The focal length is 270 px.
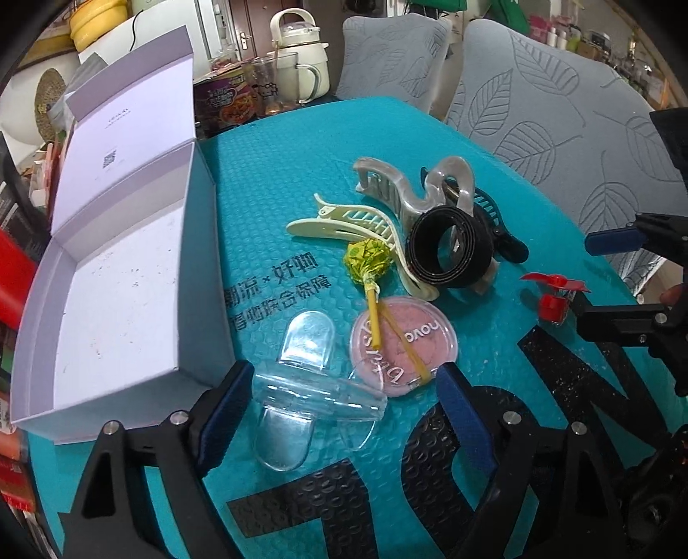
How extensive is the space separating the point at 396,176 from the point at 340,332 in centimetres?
10.5

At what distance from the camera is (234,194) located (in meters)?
0.220

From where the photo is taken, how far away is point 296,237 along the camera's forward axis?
18.4 cm

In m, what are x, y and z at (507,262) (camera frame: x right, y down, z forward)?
(0.117, -0.020, 0.160)

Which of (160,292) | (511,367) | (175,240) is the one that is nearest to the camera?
(511,367)

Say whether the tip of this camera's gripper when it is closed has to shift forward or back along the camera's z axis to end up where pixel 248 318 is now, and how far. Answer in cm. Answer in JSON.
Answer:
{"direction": "forward", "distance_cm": 2.0}

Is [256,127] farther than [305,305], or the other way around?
[256,127]

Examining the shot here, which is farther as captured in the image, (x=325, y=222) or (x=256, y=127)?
(x=256, y=127)

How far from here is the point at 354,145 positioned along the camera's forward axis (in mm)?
244

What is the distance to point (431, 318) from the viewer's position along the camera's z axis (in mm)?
132

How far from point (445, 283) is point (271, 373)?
0.098 metres

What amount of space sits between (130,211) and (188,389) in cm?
23.4

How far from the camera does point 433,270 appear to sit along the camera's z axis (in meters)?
0.128

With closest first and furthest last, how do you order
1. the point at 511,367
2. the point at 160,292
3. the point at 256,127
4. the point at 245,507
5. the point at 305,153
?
the point at 245,507, the point at 511,367, the point at 160,292, the point at 305,153, the point at 256,127

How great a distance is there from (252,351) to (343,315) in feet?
0.182

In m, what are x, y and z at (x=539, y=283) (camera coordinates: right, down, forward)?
(0.140, -0.005, 0.149)

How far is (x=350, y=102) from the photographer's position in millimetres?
302

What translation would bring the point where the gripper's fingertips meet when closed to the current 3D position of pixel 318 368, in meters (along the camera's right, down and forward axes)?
(-0.012, 0.005, 0.001)

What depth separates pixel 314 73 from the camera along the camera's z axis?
0.281 meters

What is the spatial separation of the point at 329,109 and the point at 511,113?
264mm

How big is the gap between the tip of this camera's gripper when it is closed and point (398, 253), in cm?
6.4

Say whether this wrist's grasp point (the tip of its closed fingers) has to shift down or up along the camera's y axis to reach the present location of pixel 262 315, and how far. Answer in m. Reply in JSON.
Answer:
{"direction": "up", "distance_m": 0.020}

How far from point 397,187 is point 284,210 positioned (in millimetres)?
92

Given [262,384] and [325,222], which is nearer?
[262,384]

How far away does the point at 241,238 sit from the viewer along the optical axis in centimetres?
18.7

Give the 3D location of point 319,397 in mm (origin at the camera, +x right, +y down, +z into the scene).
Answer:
(-11, 51, 119)

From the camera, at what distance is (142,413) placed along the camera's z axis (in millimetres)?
91
